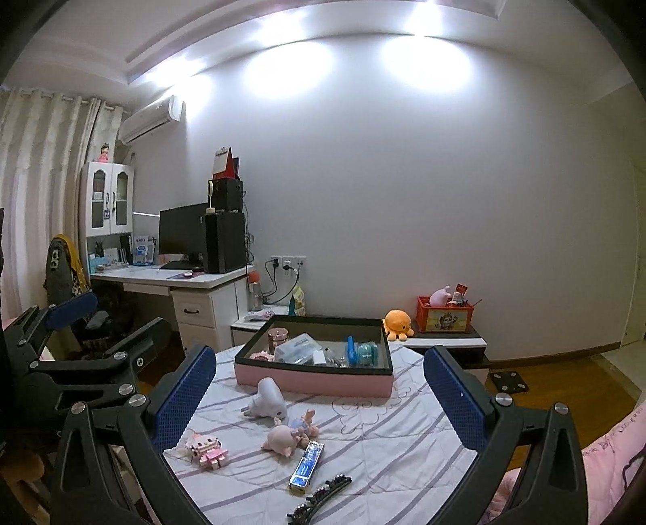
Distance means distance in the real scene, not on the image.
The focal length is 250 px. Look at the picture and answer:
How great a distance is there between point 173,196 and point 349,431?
214.7 cm

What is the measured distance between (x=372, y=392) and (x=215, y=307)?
107.7 cm

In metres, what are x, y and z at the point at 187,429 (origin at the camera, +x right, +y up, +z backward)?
(-0.189, -0.223, -0.277)

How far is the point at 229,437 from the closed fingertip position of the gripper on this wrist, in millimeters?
270

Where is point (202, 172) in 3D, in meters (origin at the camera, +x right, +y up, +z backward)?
(-0.899, 0.818, -1.676)

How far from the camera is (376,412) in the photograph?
0.340 m

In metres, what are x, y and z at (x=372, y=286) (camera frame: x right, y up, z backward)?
(0.348, -0.057, -1.545)

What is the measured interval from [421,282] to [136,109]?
335.8 centimetres

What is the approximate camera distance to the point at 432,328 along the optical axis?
1294 mm

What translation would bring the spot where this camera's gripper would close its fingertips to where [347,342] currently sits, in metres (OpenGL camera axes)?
(0.071, -0.122, -0.458)

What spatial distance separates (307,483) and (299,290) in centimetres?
137.1

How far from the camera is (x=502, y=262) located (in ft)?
4.332

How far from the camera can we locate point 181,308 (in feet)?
4.132

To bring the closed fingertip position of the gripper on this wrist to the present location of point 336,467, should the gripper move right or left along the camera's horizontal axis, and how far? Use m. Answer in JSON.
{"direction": "right", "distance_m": 0.022}

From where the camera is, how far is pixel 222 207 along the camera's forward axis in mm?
1380

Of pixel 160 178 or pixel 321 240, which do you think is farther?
pixel 160 178

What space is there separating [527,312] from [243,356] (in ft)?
6.194

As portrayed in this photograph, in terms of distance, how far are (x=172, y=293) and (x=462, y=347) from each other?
1616mm

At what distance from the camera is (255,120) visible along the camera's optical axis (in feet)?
4.943

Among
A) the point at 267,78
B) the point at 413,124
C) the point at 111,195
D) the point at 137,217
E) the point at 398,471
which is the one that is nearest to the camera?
the point at 398,471

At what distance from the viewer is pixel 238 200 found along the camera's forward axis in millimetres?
1487

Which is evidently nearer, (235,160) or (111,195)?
(235,160)

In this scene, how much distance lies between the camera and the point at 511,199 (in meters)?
1.227

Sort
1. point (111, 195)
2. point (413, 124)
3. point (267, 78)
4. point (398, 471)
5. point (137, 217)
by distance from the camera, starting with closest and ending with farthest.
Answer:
point (398, 471) → point (413, 124) → point (267, 78) → point (111, 195) → point (137, 217)

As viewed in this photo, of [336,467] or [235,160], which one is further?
[235,160]

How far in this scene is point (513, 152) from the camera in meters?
1.151

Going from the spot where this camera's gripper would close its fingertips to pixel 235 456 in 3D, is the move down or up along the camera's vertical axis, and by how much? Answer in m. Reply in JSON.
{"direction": "down", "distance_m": 0.194}
